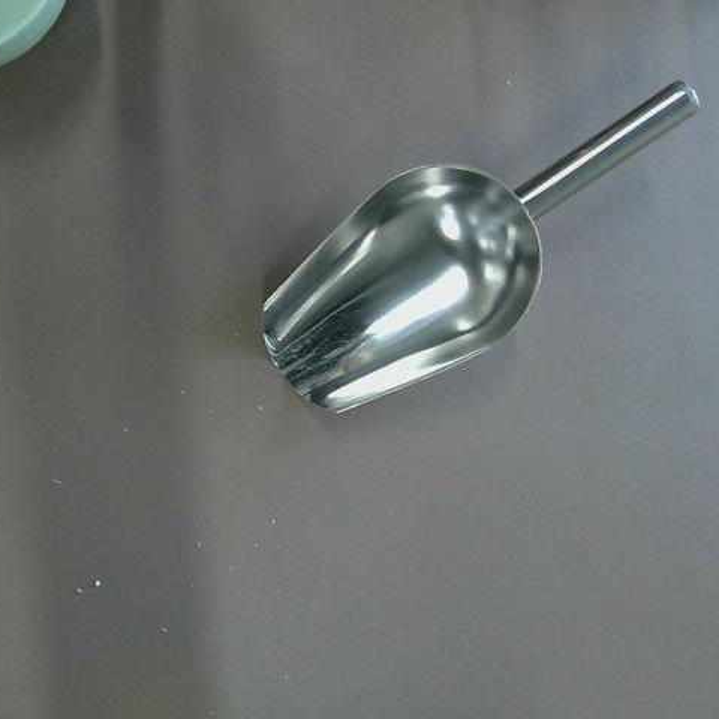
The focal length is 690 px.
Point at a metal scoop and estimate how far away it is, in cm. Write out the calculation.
Position in the image: (427, 276)
Edges: (421, 167), (537, 283)
Size in pixels = sqrt((537 - 421)^2 + (283 - 167)^2) = 164 px
Actual size ≈ 8.2 cm
Distance from the camera = focal length * actual size / size in pixels = 690 * 8.2 / 164 = 34.5 cm
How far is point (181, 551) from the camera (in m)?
0.38
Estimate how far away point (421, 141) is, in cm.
38.1
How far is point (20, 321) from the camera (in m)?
0.38
